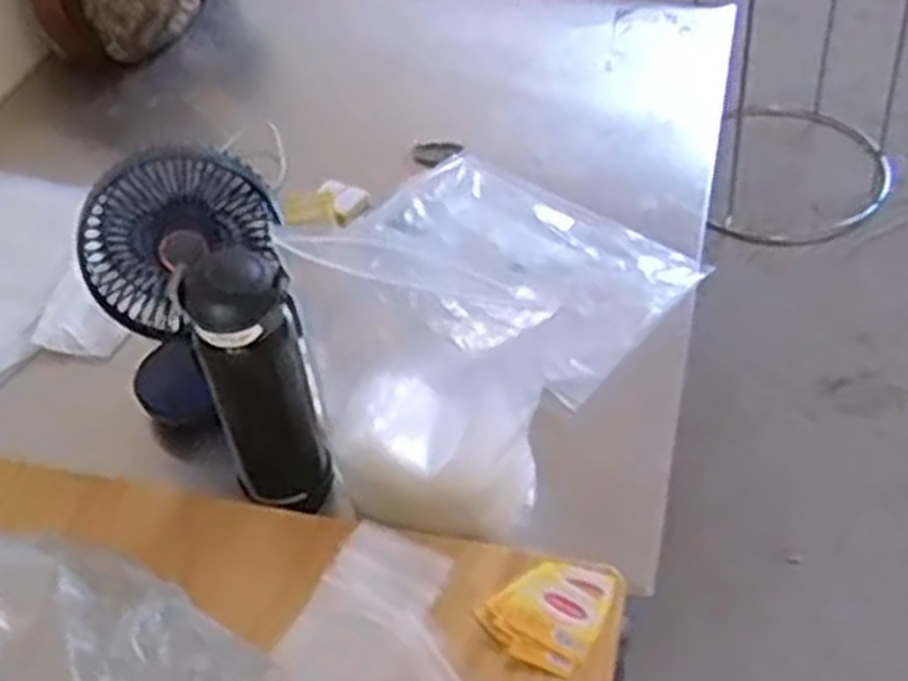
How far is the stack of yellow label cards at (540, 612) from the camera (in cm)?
66.1
